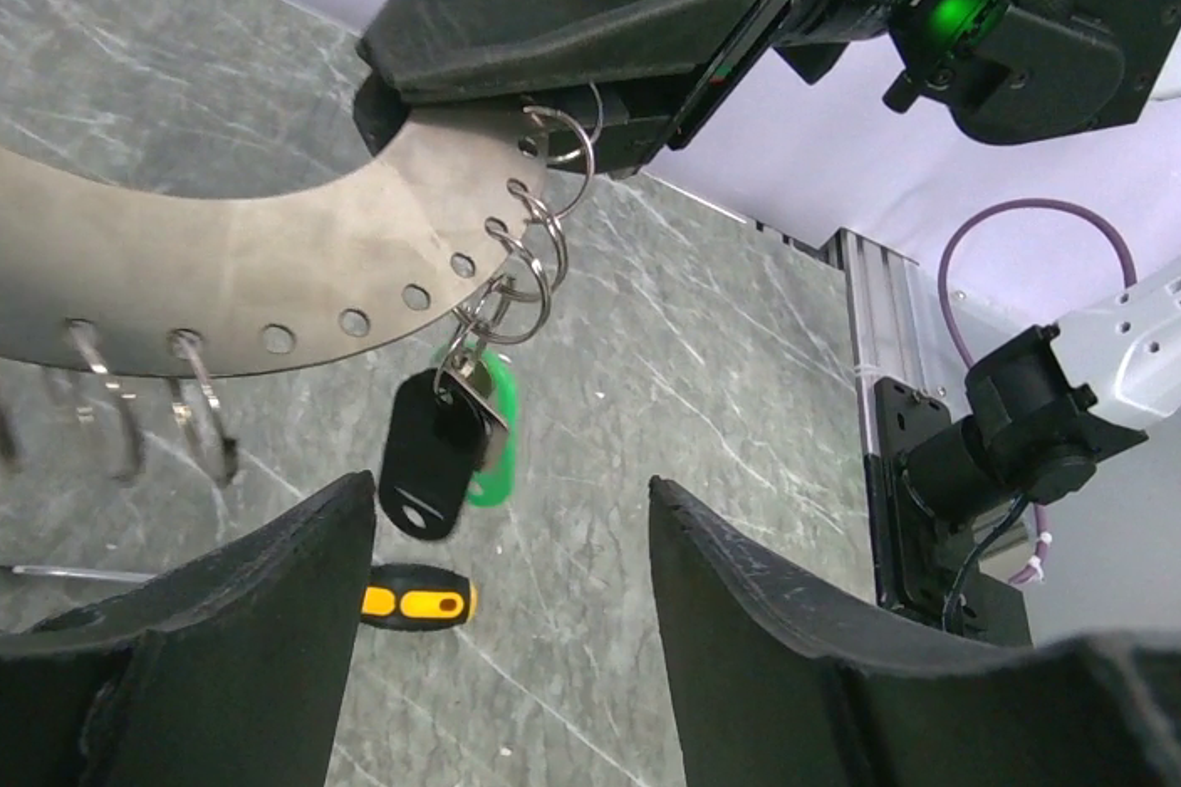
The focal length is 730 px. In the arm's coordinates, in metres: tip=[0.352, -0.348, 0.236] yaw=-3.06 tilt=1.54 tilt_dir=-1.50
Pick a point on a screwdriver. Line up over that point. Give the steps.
Screwdriver: pixel (420, 598)
Going straight down, the gripper lands at: (355, 730)
Error right in the picture ≈ 0.016 m
Error up in the picture ≈ 0.053 m
Picture right, in the arm's axes = (cos(yaw), sin(yaw)) = (cos(-3.06), sin(-3.06)) = (-0.997, -0.082)
Picture up, in the arm's axes = (-sin(yaw), cos(yaw)) = (0.082, -0.997)
Move = error right * picture right + error up * picture up = 0.016 * (-0.997, -0.082) + 0.053 * (0.082, -0.997) = (-0.012, -0.054) m
Goal = tip + move = (0.352, -0.348) + (-0.012, -0.054) = (0.340, -0.402) m
Length of the move = sqrt((-0.012)^2 + (-0.054)^2) = 0.055 m
Already lined up (within 0.02 m)? 0.055 >= 0.02, so no
